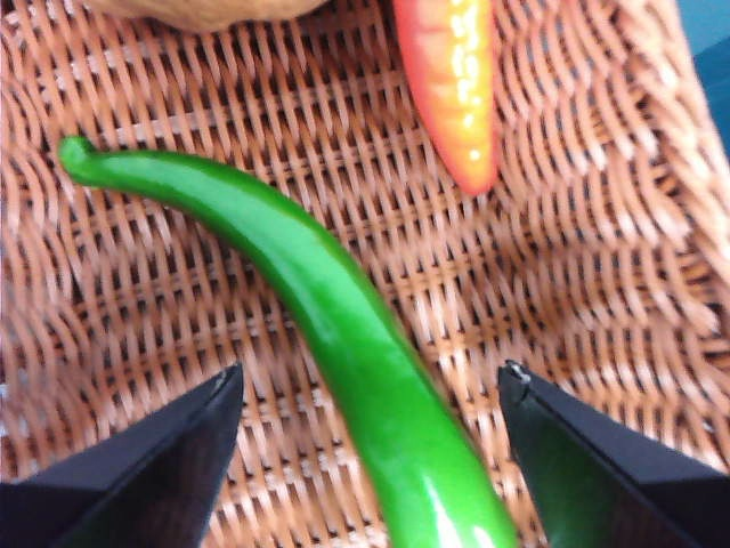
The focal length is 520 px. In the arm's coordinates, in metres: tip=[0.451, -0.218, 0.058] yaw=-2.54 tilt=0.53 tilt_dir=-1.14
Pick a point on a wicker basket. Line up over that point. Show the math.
Wicker basket: pixel (586, 271)
Going straight down, the gripper lands at: (373, 379)
Error right in the image ≈ 0.062 m
Error up in the image ≈ 0.030 m
Image right, in the arm's axes = (cos(yaw), sin(yaw)) = (cos(-2.54), sin(-2.54)) = (-0.824, -0.566)
Image up, in the arm's axes = (-sin(yaw), cos(yaw)) = (0.566, -0.824)
Move = error right × image right + error up × image up = 0.062 × (-0.824, -0.566) + 0.030 × (0.566, -0.824) = (-0.034, -0.060) m
Target = tip + move = (0.451, -0.218) + (-0.034, -0.060) = (0.417, -0.278) m
Distance to move = √((-0.034)² + (-0.060)²) = 0.069 m
Lined up before moving (within 0.02 m)? 0.069 ≥ 0.02, so no
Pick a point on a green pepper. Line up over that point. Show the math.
Green pepper: pixel (439, 501)
Going straight down, the gripper lands at: (373, 379)
Error right in the image ≈ 0.016 m
Error up in the image ≈ -0.029 m
Image right, in the arm's axes = (cos(yaw), sin(yaw)) = (cos(-2.54), sin(-2.54)) = (-0.824, -0.566)
Image up, in the arm's axes = (-sin(yaw), cos(yaw)) = (0.566, -0.824)
Move = error right × image right + error up × image up = 0.016 × (-0.824, -0.566) + (-0.029) × (0.566, -0.824) = (-0.030, 0.015) m
Target = tip + move = (0.451, -0.218) + (-0.030, 0.015) = (0.421, -0.203) m
Distance to move = √((-0.030)² + 0.015²) = 0.034 m
Lined up before moving (within 0.02 m)? 0.034 ≥ 0.02, so no
